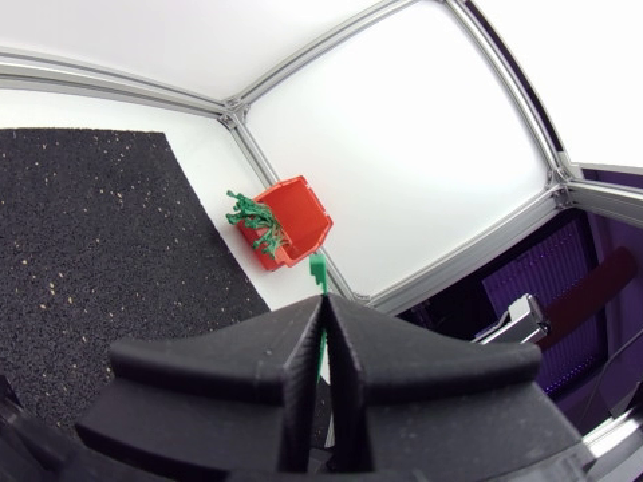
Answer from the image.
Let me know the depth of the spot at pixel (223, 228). 21.2 inches
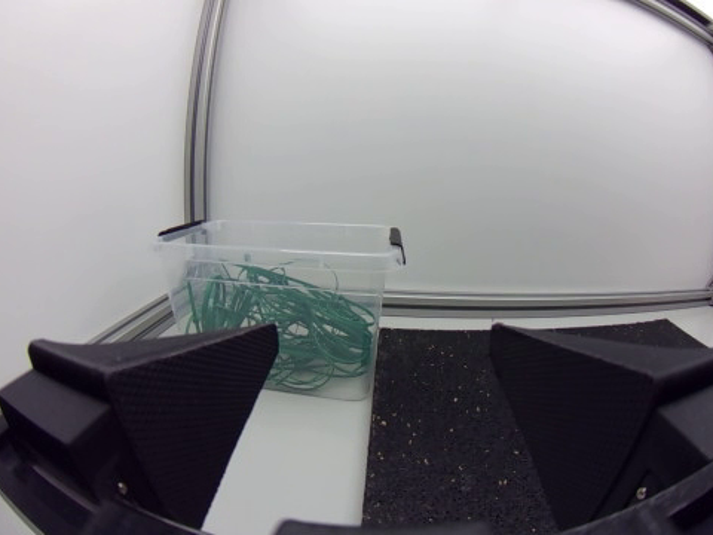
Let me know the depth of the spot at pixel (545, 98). 20.4 inches
